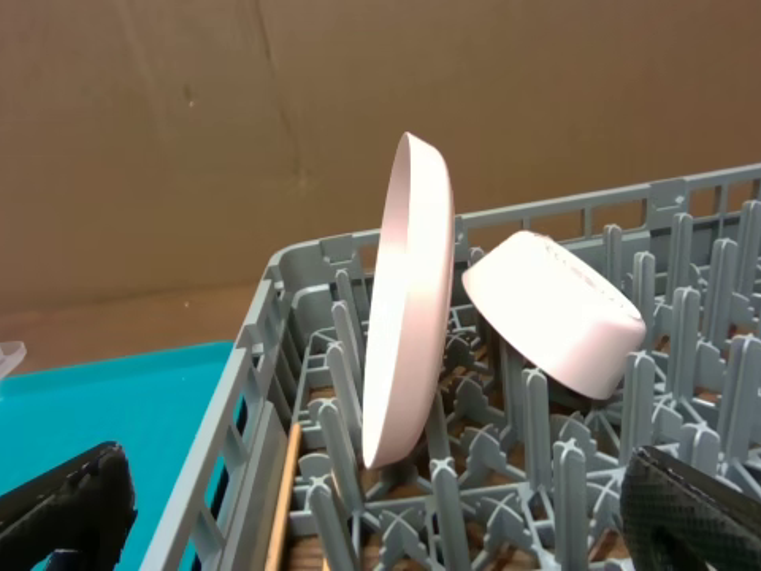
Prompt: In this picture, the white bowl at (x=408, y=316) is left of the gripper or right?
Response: Right

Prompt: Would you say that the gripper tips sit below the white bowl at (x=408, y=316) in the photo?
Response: Yes

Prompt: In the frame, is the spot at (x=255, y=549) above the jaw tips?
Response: No

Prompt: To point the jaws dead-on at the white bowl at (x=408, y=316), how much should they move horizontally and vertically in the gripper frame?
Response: 1.3 centimeters right; 2.5 centimeters down

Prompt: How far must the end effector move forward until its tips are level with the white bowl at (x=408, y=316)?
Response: 10.8 centimeters

